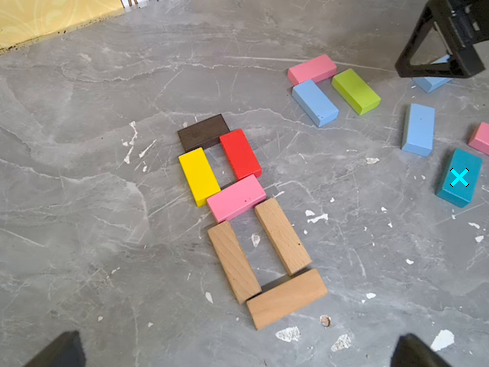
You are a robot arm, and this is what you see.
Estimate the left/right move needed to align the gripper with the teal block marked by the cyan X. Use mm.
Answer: right: 247 mm
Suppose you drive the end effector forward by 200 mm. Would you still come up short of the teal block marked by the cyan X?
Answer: yep
